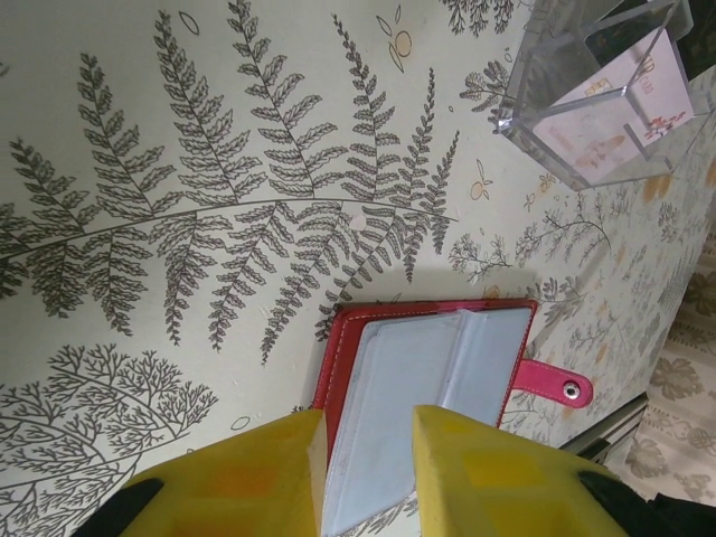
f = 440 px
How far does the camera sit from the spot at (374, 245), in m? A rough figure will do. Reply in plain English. The z-distance from the camera to the spot at (374, 245) is 0.16 meters.
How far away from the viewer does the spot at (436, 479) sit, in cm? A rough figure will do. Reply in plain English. Along the camera's viewing axis, the spot at (436, 479) is 7 centimeters out.
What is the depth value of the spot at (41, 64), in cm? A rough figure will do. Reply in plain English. The distance from the camera to the spot at (41, 64) is 8 centimeters.
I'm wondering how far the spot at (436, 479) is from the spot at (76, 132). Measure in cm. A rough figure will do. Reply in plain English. The distance of the spot at (76, 132) from the spot at (436, 479) is about 9 centimeters.
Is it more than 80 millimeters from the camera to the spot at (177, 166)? Yes.
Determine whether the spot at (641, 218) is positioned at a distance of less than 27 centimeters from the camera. No.
